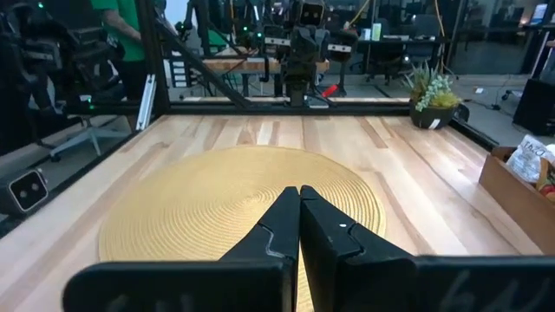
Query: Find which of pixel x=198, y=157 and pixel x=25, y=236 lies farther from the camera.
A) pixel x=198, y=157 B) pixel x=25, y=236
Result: A
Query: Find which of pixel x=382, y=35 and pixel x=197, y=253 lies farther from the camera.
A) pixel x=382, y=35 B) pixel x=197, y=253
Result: A
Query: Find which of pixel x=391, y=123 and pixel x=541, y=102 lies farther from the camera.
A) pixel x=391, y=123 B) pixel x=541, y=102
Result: B
